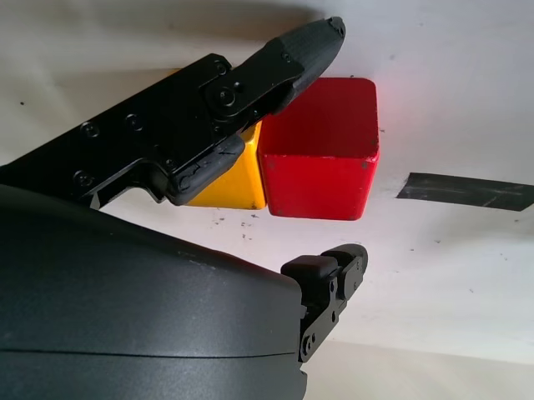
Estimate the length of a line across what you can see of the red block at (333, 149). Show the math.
Actual size ≈ 4.7 cm
Edges: (258, 149), (379, 149)
Apparent size = 379 - 258 = 121 px
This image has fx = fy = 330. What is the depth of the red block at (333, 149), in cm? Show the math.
Distance from the camera = focal length * actual size / apparent size = 330 * 4.7 / 121 = 12.8 cm
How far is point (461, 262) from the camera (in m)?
0.289
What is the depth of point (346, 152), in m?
0.127
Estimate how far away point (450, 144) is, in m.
0.176
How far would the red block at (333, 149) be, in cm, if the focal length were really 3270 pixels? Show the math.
Distance from the camera = focal length * actual size / apparent size = 3270 * 4.7 / 121 = 127.0 cm
